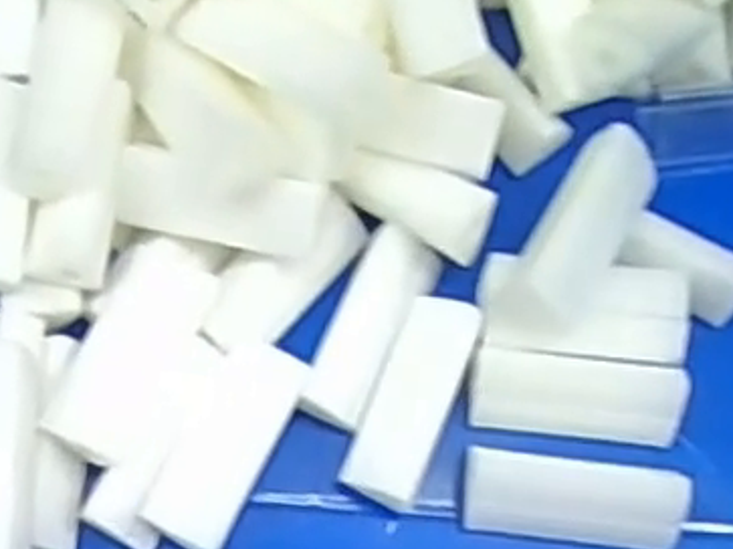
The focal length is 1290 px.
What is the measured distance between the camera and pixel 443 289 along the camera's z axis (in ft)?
0.990

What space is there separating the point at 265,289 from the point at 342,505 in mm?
51

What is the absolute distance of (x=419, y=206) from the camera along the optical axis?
0.289 metres

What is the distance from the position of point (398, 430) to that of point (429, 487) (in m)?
0.017

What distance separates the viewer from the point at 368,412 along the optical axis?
0.283m

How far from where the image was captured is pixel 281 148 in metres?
0.270

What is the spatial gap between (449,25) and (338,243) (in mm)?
55

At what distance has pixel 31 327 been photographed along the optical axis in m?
0.275

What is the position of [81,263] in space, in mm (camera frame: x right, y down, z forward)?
(-61, -2, 273)

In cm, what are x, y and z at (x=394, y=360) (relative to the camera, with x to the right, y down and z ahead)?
(0.6, 1.9, 28.6)

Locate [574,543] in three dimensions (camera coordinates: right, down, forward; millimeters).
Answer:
(45, 58, 286)

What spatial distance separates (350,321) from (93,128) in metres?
0.071

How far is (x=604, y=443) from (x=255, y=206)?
94mm

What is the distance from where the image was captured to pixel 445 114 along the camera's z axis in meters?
0.292

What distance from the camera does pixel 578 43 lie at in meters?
0.288

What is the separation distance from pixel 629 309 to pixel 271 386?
8.1 cm

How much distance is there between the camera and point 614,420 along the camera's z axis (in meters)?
0.291

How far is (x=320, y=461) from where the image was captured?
0.954 ft
